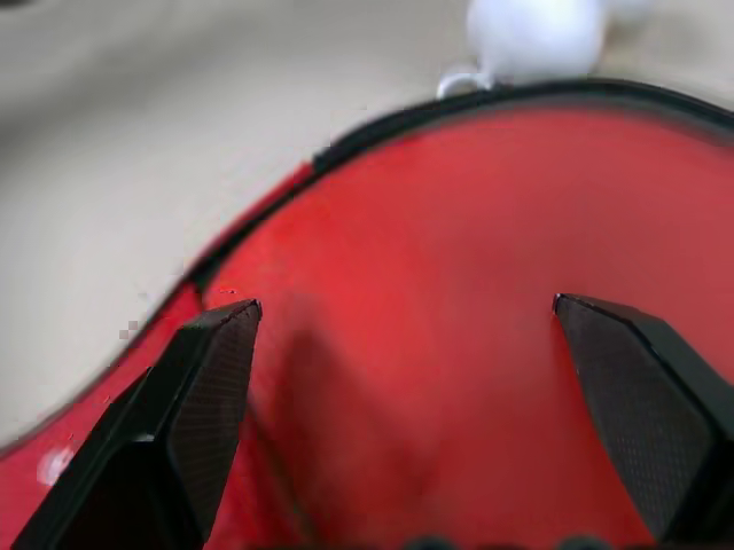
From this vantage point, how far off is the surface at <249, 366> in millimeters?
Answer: 95
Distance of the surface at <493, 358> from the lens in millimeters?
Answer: 95
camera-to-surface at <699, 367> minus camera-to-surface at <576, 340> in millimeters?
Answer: -25
